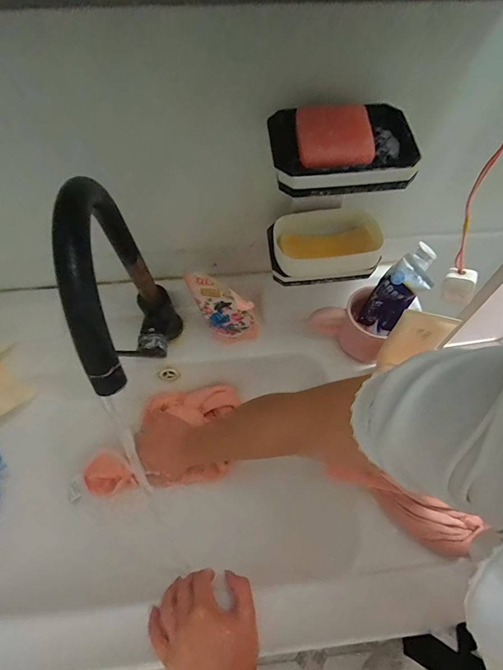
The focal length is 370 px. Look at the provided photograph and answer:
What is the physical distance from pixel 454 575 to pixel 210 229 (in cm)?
49.2

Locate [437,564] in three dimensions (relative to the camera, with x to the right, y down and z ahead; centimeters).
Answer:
(19.6, 24.2, 38.6)

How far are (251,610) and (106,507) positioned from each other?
25.5 cm

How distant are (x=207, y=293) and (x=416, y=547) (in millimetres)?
380

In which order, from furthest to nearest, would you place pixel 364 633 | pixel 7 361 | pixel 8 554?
pixel 7 361 > pixel 8 554 > pixel 364 633

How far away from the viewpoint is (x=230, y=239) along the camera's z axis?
1.677 feet

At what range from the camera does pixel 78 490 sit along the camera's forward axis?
52.5cm

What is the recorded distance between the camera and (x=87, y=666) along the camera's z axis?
0.36 m

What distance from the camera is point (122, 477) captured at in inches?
21.19

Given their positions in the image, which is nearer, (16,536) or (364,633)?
(364,633)

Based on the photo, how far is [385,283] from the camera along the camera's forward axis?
46.4 centimetres

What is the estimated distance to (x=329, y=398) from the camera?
35.9cm

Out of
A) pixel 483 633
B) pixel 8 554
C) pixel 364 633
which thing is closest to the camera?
pixel 483 633

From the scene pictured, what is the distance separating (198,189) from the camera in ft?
1.54

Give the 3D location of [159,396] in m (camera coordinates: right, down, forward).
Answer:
(-0.149, 0.101, 0.595)

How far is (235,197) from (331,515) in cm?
40.6

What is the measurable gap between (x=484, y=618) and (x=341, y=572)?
295 mm

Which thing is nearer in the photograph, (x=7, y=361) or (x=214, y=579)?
(x=214, y=579)

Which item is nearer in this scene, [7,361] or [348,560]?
[348,560]

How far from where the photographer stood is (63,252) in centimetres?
23.0

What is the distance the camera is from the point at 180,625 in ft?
1.17

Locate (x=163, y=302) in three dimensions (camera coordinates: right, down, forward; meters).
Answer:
(-0.120, -0.044, 0.498)

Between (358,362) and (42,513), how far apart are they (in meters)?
0.48
